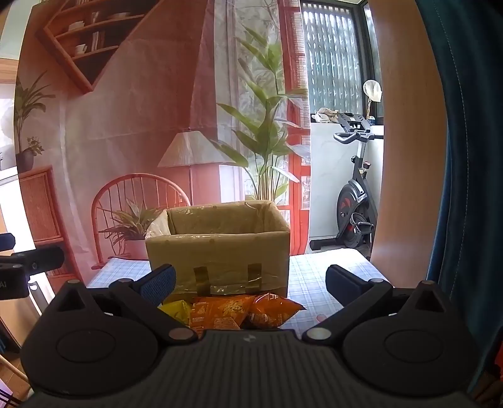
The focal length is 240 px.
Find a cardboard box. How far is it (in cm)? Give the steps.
Position in the image: (231, 248)
Opposite edges: (148, 254), (289, 247)
Apparent size = √((289 − 148)² + (254 − 247)²) = 141 px
Real size ≈ 28.7 cm
Distance from the camera = focal length × real size / apparent size = 240 × 28.7 / 141 = 48.9 cm
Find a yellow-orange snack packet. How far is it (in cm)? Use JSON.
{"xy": [222, 313], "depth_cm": 35.1}
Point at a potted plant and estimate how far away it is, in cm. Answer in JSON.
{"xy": [131, 225], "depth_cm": 79.8}
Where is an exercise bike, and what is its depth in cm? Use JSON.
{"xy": [357, 234], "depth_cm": 111.8}
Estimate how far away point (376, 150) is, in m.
1.392
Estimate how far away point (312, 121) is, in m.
1.762
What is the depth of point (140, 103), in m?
0.687
